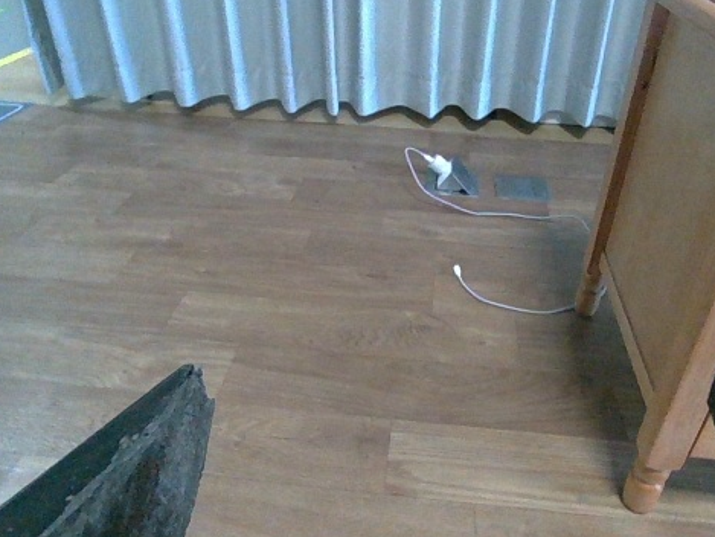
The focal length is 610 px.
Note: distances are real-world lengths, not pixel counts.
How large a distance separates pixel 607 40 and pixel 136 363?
141.1 cm

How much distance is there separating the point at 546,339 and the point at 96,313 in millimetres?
736

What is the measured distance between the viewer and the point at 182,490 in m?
0.092

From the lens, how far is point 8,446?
0.795m

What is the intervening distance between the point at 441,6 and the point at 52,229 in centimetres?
109.3

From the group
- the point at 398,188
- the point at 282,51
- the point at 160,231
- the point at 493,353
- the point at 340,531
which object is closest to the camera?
the point at 340,531

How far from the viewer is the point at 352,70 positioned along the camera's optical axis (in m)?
1.703

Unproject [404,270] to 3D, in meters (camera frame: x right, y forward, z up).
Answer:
(0.089, 1.128, -0.004)

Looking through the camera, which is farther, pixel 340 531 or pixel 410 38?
pixel 410 38

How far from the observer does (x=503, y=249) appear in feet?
3.918

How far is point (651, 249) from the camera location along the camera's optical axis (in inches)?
27.52

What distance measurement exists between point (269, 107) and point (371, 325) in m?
1.068

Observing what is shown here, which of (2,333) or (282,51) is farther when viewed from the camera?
(282,51)

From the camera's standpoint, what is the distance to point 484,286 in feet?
3.565

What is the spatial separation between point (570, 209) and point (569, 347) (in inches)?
19.36

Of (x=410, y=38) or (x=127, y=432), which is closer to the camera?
(x=127, y=432)

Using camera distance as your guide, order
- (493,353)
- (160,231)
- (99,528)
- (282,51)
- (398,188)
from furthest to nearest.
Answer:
(282,51), (398,188), (160,231), (493,353), (99,528)

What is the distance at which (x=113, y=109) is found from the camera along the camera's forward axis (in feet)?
5.983

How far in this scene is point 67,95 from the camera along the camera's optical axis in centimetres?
189.0

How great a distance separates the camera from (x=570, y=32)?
163.5 centimetres

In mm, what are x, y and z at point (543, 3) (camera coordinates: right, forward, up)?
(490, 1565, 697)

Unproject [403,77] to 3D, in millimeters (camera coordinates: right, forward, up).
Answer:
(132, 1728, 546)

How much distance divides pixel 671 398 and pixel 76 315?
88.7 centimetres
